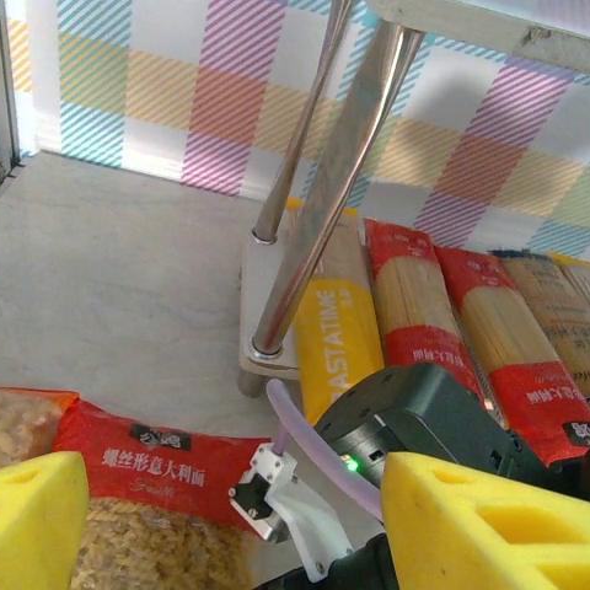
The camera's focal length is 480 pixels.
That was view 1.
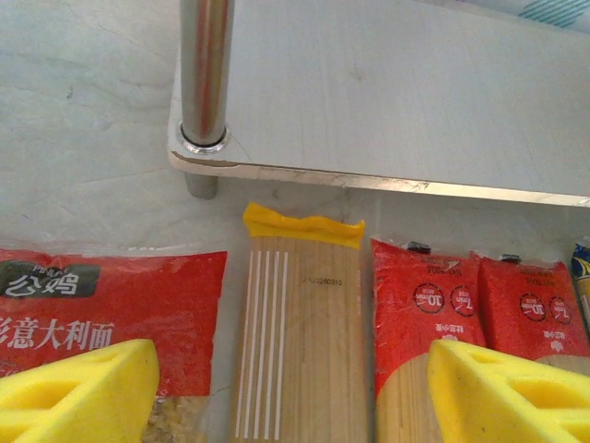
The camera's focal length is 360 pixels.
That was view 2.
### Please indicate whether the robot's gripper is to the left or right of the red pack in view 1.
right

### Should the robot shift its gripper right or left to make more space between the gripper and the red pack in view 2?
left

